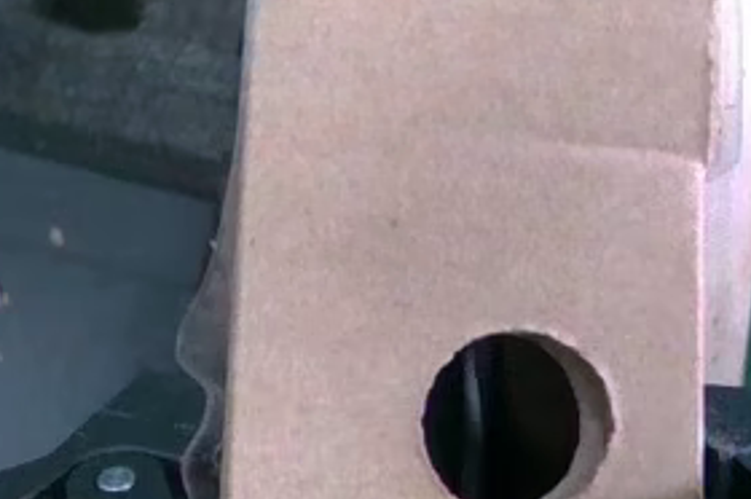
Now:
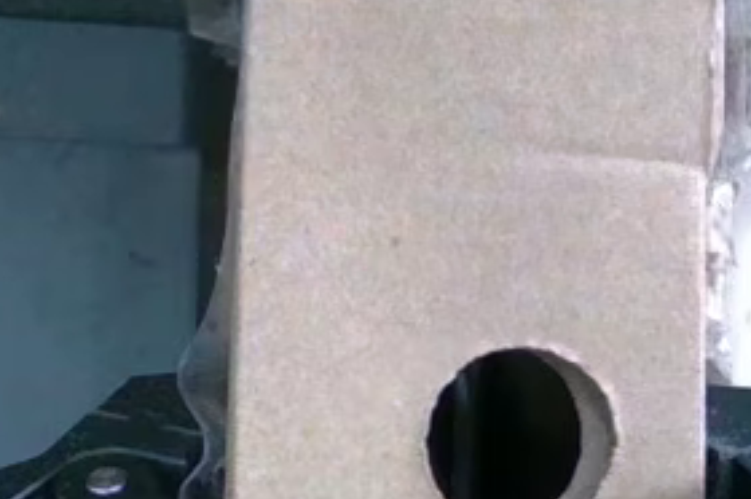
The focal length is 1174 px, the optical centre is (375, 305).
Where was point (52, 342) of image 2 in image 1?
[66, 422]
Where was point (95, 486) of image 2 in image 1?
on the gripper
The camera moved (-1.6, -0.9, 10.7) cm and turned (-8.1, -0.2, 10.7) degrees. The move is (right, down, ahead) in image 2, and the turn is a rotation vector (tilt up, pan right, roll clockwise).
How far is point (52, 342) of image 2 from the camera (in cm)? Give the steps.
Same point in image 1: (66, 422)
Lens distortion: small
With the camera's turn undone = (66, 422) rotated by (8.1, 0.2, -10.7) degrees = (84, 311)
Disparity in x = 84 - 52 = 32 px
Pixels from centre = 84 - 375 = -291 px
Depth = (focal length * move right - pixels from centre * move ahead) / disparity = (1174 * (-1.6) - (-291) * 10.7) / 32 = (-1878.4 - (-3113.7)) / 32 = 1235.3 / 32 = 38.6 cm
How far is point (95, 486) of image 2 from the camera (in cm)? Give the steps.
Same point in image 1: it moves with the camera, so can't triangulate
Estimated depth ≈ 11.6 cm
